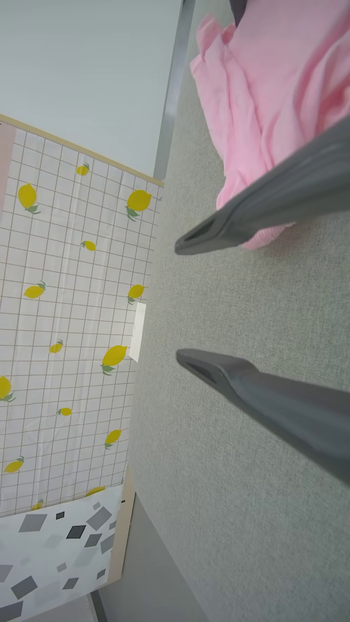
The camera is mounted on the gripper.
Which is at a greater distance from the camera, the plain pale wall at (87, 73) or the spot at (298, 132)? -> the plain pale wall at (87, 73)
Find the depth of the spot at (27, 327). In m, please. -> roughly 0.738 m
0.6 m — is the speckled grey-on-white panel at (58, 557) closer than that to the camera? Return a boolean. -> false
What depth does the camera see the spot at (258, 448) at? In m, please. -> roughly 0.201 m
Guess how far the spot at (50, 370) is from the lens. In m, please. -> roughly 0.794 m
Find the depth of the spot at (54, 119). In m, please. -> roughly 0.801 m
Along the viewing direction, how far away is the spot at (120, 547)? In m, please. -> roughly 1.075 m
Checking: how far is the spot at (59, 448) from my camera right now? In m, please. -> roughly 0.848 m
